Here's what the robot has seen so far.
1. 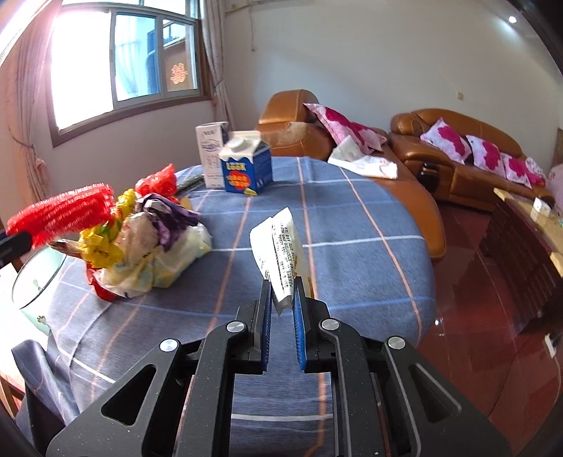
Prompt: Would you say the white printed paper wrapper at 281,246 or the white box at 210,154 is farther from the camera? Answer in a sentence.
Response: When the white printed paper wrapper at 281,246 and the white box at 210,154 are compared by camera distance, the farther is the white box.

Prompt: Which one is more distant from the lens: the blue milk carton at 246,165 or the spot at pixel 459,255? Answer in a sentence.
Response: When the blue milk carton at 246,165 and the spot at pixel 459,255 are compared by camera distance, the farther is the spot at pixel 459,255.

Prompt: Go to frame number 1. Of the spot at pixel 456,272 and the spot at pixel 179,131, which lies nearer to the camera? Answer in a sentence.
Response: Comparing how far the spot at pixel 456,272 and the spot at pixel 179,131 are from the camera, the nearer is the spot at pixel 456,272.

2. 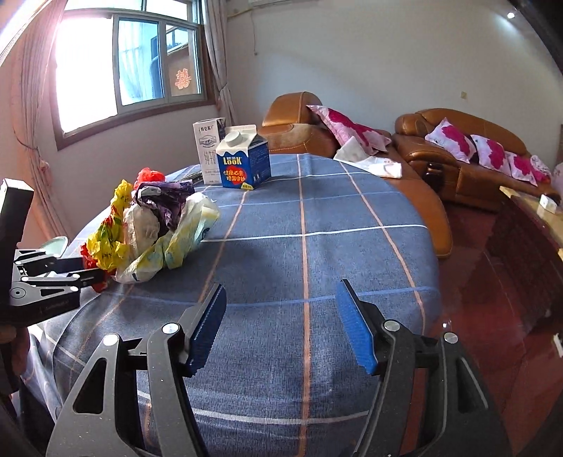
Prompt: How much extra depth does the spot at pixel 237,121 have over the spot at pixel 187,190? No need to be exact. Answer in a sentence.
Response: Measured from the camera, the spot at pixel 237,121 sits behind the spot at pixel 187,190 by 85 in.

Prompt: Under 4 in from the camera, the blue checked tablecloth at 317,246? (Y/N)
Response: N.

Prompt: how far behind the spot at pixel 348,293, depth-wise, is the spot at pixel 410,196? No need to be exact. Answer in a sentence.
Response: Behind the spot at pixel 348,293, at a greater camera distance, sits the spot at pixel 410,196, by 26 in.

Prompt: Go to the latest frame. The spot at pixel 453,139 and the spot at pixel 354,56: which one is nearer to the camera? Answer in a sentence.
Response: Of the spot at pixel 453,139 and the spot at pixel 354,56, the one in front from the camera's view is the spot at pixel 453,139.

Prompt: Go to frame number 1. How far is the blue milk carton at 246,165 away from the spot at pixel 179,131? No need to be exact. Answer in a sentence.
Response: The actual distance between the blue milk carton at 246,165 and the spot at pixel 179,131 is close to 70 in.

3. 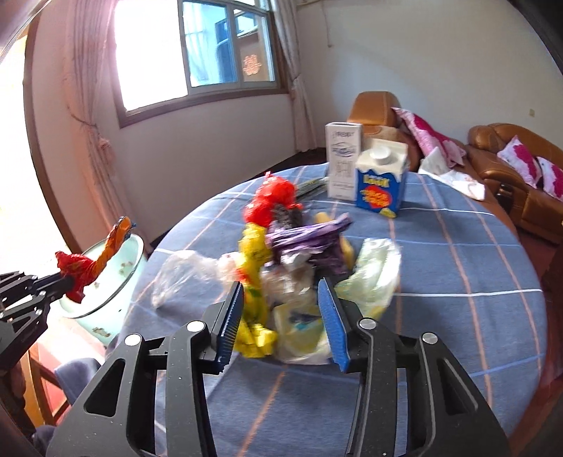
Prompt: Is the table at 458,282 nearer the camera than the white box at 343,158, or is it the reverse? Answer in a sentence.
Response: Between the table at 458,282 and the white box at 343,158, the one more in the foreground is the table.

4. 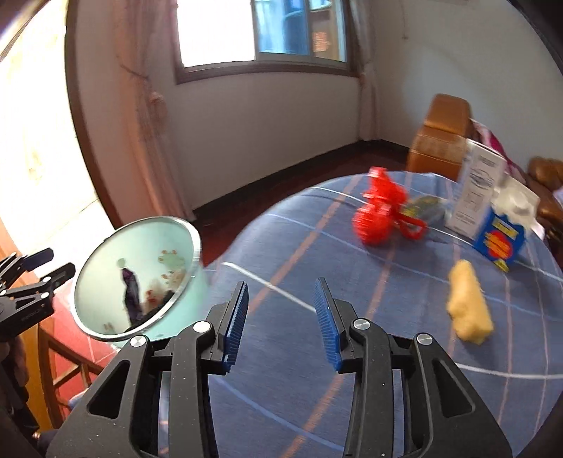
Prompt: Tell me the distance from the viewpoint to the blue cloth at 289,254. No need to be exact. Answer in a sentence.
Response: The blue cloth at 289,254 sits 8 in from the camera.

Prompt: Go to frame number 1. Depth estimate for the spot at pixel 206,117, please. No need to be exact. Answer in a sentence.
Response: Measured from the camera, the spot at pixel 206,117 is 80 in away.

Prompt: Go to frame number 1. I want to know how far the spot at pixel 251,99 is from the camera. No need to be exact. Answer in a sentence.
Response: From the lens, the spot at pixel 251,99 is about 87 in away.

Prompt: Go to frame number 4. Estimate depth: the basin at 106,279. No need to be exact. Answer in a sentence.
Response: The basin at 106,279 sits 11 in from the camera.

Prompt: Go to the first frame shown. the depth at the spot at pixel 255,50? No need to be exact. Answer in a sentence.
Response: From the lens, the spot at pixel 255,50 is about 73 in away.

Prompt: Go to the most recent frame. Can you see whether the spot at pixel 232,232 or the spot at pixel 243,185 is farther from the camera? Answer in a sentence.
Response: In terms of distance to the camera, between the spot at pixel 232,232 and the spot at pixel 243,185 the larger belongs to the spot at pixel 243,185.

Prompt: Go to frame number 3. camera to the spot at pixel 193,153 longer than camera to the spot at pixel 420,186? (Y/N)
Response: Y.

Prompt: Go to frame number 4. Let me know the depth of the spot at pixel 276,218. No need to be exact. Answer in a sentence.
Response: The camera is separated from the spot at pixel 276,218 by 10 in.

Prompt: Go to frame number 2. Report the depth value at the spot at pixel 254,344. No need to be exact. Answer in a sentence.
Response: In camera coordinates, the spot at pixel 254,344 has a depth of 5 in.

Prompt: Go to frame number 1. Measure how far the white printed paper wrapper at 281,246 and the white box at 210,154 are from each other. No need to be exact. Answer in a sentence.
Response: The segment joining the white printed paper wrapper at 281,246 and the white box at 210,154 has a length of 13 in.

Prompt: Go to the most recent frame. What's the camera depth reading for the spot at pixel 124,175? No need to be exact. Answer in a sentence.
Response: The depth of the spot at pixel 124,175 is 32 in.

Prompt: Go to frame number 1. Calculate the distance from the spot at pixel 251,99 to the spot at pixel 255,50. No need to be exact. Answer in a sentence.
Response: Going straight from the spot at pixel 251,99 to the spot at pixel 255,50 covers 26 in.

